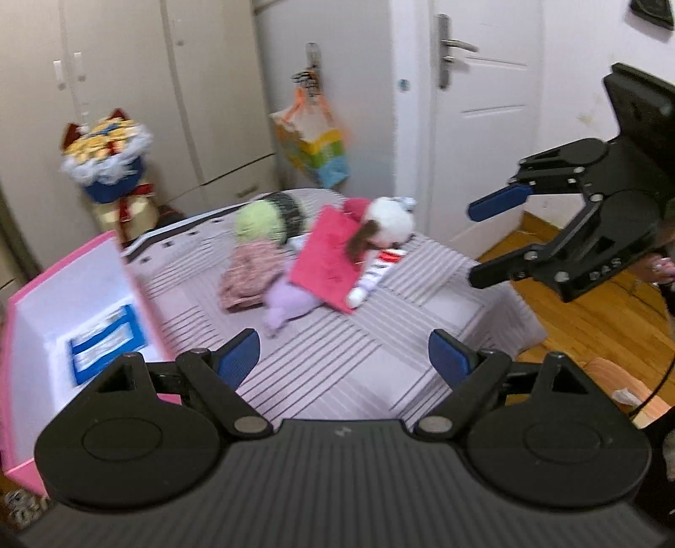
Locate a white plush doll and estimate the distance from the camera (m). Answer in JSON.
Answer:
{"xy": [388, 221], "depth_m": 0.434}

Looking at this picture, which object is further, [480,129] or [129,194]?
[480,129]

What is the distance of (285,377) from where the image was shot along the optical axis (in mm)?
307

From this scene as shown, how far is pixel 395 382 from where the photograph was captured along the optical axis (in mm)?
294

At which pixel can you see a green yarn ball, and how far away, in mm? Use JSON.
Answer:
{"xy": [257, 221], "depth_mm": 427}

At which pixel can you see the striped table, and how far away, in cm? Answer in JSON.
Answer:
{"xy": [338, 367], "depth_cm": 31.4}

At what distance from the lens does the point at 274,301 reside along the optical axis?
1.165ft

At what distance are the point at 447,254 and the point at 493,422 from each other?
1.375ft

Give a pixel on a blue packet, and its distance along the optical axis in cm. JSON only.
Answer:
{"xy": [106, 342], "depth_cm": 30.6}

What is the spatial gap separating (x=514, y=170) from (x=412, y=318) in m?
1.245

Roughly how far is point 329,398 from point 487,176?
1.128 m

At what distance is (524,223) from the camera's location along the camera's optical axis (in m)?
1.556

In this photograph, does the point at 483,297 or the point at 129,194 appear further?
the point at 129,194

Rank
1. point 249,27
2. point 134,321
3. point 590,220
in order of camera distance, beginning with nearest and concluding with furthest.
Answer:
point 590,220 → point 134,321 → point 249,27

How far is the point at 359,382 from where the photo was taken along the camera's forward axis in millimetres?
298

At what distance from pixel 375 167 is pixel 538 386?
0.874m

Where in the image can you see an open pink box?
(63,304)

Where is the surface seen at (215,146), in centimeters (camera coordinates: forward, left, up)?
(107.2, 47.2, 43.2)

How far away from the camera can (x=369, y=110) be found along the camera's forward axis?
2.595ft

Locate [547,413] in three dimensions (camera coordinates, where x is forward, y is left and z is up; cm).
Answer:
(5.4, -4.7, -3.5)

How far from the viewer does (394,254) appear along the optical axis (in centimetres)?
45.4

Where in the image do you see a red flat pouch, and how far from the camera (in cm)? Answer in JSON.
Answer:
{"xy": [329, 257], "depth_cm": 41.0}

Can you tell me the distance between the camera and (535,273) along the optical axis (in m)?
0.163
